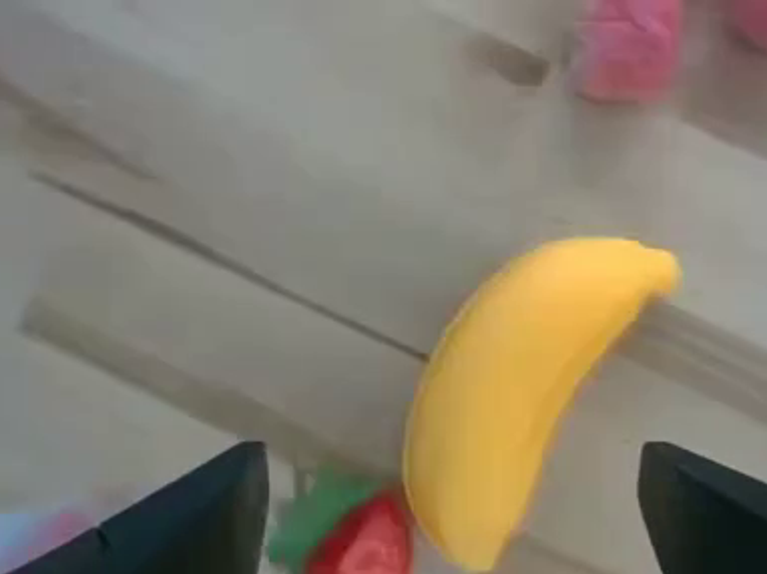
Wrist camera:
Prompt: How should the gripper move laterally to back off from the strawberry at (358,554): to the right or to the left?
Response: Right

Prompt: Seen in this image, does the gripper lie right or left of the small yellow banana at (525,392)?
Response: Left

Prompt: With respect to the image's vertical axis, is the strawberry at (358,554) displaced down or up from the small yellow banana at (525,392)?
Response: Down

